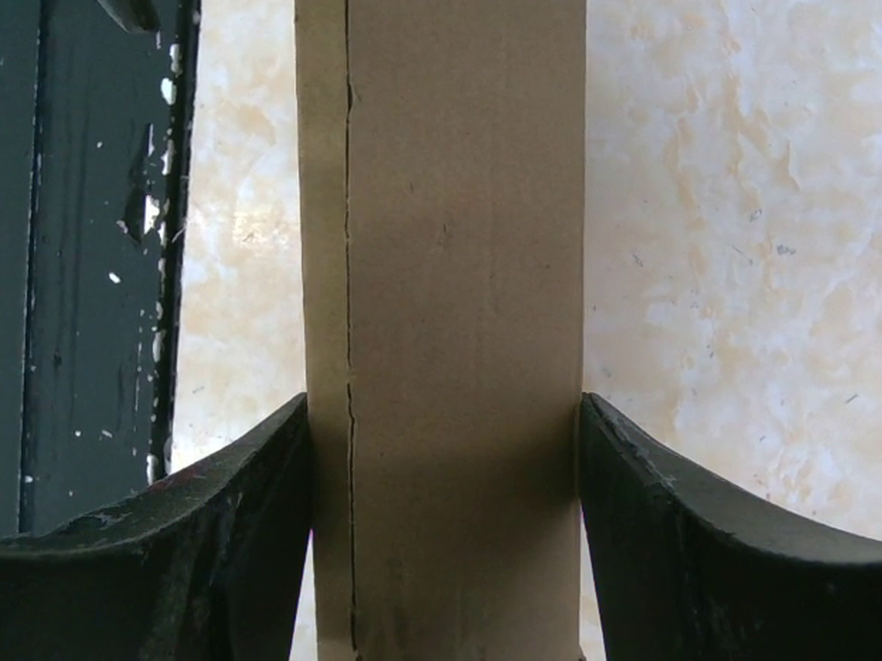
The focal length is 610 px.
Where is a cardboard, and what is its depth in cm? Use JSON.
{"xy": [441, 65], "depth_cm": 11.1}
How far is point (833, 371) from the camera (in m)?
0.332
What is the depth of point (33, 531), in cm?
30.3
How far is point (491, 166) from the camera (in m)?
0.117
